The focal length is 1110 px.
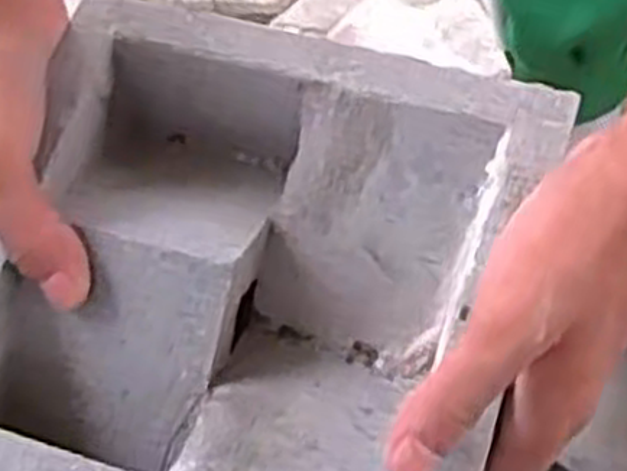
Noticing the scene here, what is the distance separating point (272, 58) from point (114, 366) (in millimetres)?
129

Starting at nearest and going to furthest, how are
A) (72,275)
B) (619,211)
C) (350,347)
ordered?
(619,211), (72,275), (350,347)

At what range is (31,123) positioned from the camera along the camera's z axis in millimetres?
380

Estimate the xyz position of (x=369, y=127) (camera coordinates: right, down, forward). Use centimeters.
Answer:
(2.1, -4.0, 41.3)

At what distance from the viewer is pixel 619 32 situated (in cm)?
68.8

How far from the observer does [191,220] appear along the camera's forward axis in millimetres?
410

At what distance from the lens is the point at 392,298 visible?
0.425 meters

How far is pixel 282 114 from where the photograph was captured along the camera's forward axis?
0.442 meters

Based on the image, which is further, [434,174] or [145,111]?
[145,111]

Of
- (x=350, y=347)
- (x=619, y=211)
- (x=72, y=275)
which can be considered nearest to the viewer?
(x=619, y=211)

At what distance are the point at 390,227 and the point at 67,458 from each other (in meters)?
0.147

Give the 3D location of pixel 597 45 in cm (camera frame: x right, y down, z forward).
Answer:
(17.7, -11.9, 69.5)

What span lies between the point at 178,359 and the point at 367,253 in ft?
0.273

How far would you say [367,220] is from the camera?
0.421 meters

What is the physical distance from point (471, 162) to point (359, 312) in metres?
0.073

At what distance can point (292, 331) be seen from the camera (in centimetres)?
43.3

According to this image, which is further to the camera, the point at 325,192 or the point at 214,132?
the point at 214,132

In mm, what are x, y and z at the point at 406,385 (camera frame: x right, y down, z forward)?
(35, 57, 420)

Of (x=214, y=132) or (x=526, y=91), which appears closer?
(x=526, y=91)

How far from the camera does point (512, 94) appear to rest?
1.331 ft

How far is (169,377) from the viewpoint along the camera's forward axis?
0.401m

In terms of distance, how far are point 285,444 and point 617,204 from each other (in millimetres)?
136

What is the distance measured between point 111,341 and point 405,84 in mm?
143
